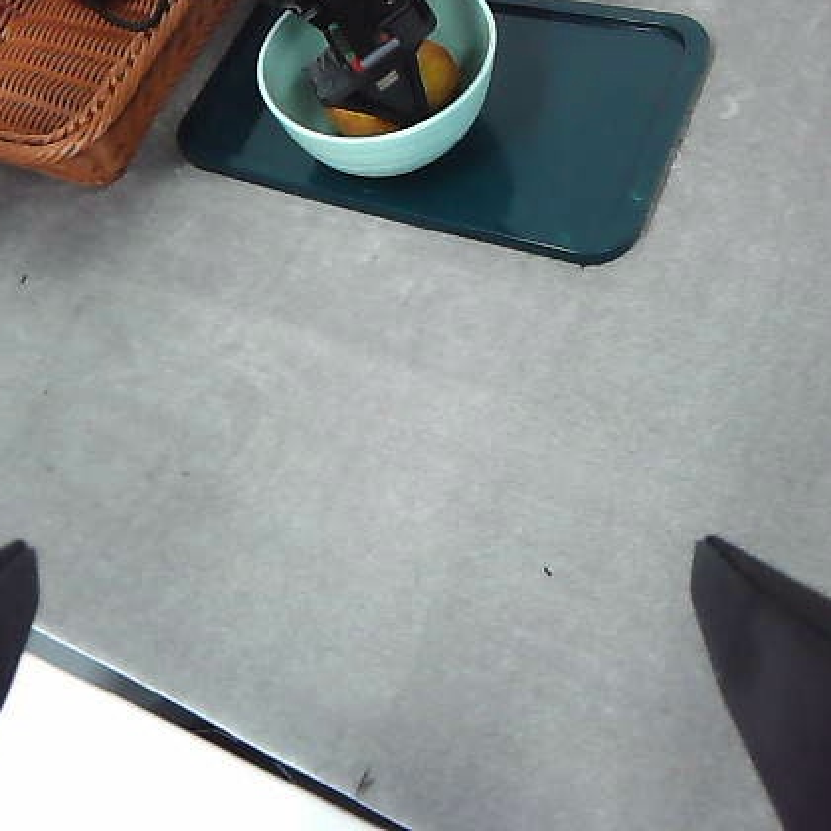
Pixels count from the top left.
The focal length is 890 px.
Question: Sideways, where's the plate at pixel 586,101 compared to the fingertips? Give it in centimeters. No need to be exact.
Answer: Estimate: 12 centimeters to the right.

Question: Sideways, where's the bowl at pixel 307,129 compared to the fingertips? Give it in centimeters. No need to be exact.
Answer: Estimate: 3 centimeters to the left.

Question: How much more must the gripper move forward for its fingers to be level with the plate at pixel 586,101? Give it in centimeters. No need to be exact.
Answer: Estimated 38 centimeters.

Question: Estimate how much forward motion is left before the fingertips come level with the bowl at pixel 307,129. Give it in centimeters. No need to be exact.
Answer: That'd be 36 centimeters.

